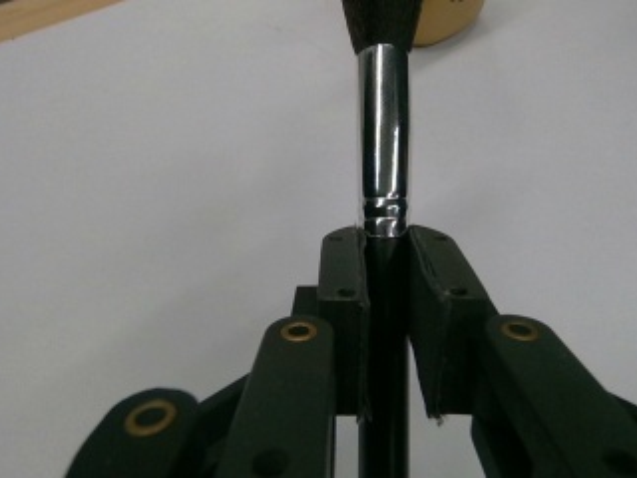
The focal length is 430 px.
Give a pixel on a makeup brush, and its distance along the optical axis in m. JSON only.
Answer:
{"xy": [383, 150], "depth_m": 0.087}

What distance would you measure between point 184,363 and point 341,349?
122mm

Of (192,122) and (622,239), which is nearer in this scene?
(622,239)

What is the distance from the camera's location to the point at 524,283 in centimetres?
18.7

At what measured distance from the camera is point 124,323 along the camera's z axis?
187 millimetres

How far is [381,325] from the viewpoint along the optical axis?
0.284 feet

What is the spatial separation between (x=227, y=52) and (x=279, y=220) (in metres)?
0.141

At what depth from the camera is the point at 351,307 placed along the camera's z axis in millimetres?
72

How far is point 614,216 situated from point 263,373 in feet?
0.692

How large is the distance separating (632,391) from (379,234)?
0.143 m

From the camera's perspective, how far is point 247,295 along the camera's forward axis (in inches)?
7.53

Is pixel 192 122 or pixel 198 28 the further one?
pixel 198 28

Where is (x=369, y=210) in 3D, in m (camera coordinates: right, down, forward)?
(0.011, -0.006, 0.089)

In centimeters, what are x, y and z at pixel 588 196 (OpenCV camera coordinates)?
(13.6, -2.2, 21.0)

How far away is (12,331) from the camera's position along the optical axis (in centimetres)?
18.8

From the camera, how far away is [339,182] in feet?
0.732

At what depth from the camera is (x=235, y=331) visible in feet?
0.599

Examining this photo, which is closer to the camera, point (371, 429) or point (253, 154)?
point (371, 429)
